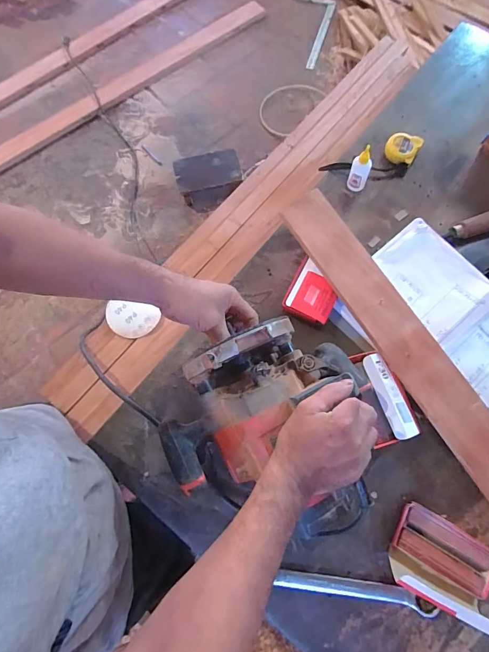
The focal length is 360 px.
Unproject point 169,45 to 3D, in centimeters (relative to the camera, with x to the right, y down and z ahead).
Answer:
(-40.7, -154.5, 202.9)

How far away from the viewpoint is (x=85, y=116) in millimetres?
1767

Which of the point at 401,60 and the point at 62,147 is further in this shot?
the point at 62,147

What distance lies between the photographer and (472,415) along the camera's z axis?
49.8 cm

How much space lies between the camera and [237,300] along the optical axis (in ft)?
1.57

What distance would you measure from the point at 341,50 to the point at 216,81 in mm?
690

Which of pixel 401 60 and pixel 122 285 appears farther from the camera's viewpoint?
pixel 401 60

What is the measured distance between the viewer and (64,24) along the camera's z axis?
198.3cm

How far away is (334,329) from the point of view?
58.6 centimetres

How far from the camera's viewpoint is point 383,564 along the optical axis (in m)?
0.47

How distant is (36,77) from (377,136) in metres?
1.98

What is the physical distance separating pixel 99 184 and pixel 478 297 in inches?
64.52

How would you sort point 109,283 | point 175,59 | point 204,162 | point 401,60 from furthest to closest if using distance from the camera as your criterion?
point 175,59 → point 204,162 → point 401,60 → point 109,283

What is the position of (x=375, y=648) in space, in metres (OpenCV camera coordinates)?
(0.169, 0.414, 0.443)

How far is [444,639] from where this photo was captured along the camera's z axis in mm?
439

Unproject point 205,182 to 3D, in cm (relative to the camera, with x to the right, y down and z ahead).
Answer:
(-16.1, -61.1, 154.9)

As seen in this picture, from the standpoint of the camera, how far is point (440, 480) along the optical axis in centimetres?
49.7

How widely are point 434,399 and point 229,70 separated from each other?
2006mm

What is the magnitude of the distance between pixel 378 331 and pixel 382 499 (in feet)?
0.80

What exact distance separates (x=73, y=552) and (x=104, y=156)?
1.80 metres

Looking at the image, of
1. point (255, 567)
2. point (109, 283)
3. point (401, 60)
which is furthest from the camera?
point (401, 60)

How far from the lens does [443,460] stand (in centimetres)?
50.5

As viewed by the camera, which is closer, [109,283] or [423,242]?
[109,283]
